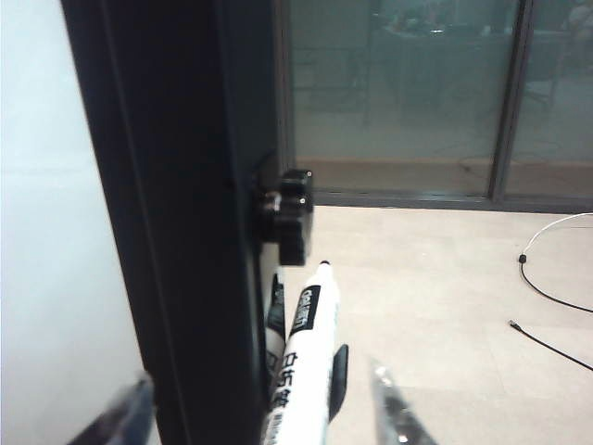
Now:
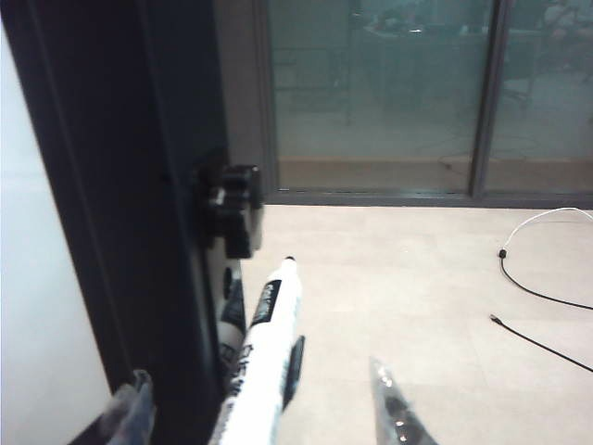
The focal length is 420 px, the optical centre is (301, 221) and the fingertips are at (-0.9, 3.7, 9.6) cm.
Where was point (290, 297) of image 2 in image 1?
[330, 303]
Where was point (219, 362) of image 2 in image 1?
[265, 369]
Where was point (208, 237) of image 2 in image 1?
[261, 243]
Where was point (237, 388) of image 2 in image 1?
[284, 399]
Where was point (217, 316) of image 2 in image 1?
[265, 323]
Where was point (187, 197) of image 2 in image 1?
[247, 204]
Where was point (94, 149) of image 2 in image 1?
[155, 152]
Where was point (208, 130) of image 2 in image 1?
[262, 133]
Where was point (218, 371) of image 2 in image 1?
[264, 379]
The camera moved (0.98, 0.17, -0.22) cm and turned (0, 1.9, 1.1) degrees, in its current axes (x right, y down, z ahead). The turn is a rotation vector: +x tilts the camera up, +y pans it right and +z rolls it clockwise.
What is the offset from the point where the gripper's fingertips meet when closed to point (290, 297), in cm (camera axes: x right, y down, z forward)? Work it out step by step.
Match in image 1: (330, 303)
Lens distortion: small
With the camera's turn undone = (330, 303) rotated by (0, -1.9, -1.1) degrees = (318, 302)
Shift in x = 318 - 290 = 28 px
Pixels from centre = 318 - 301 = 17 px
Depth = (focal length · move right - pixels from centre · move ahead) / shift = (420 · 0.98 - 17 · (-0.22)) / 28 = (411.6 - (-3.74)) / 28 = 415.34 / 28 = 14.8 cm
Right of the camera = (x - centre x) · depth / focal length = (290 - 301) · 14.8 / 420 = -0.4 cm
Down from the camera = (y - centre y) · depth / focal length = (297 - 221) · 14.8 / 420 = 2.7 cm
From the fingertips = (right, down, depth) - fingertips = (-0.4, 2.7, 14.8) - (-0.9, 3.7, 9.6) = (0.5, -1.0, 5.2) cm
Between the fingers? no
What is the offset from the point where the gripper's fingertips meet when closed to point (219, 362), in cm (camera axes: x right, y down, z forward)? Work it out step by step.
Match in image 1: (265, 369)
Lens distortion: small
With the camera's turn undone = (265, 369) rotated by (0, -1.9, -1.1) degrees = (254, 370)
Shift in x = 254 - 219 = 35 px
Pixels from centre = 254 - 301 = -47 px
Depth = (focal length · move right - pixels from centre · move ahead) / shift = (420 · 0.98 - (-47) · (-0.22)) / 35 = (411.6 - 10.34) / 35 = 401.26 / 35 = 11.5 cm
Right of the camera = (x - centre x) · depth / focal length = (219 - 301) · 11.5 / 420 = -2.2 cm
Down from the camera = (y - centre y) · depth / focal length = (362 - 221) · 11.5 / 420 = 3.9 cm
From the fingertips = (right, down, depth) - fingertips = (-2.2, 3.9, 11.5) - (-0.9, 3.7, 9.6) = (-1.3, 0.2, 1.9) cm
Between the fingers? no
